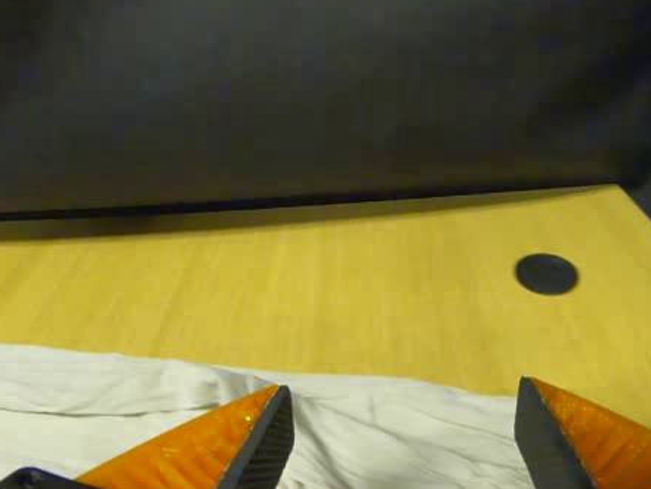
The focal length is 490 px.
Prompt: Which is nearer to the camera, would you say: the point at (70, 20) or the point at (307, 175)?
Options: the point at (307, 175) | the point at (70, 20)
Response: the point at (70, 20)

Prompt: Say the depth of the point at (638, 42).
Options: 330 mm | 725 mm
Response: 330 mm

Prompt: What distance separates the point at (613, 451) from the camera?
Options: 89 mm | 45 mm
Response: 89 mm

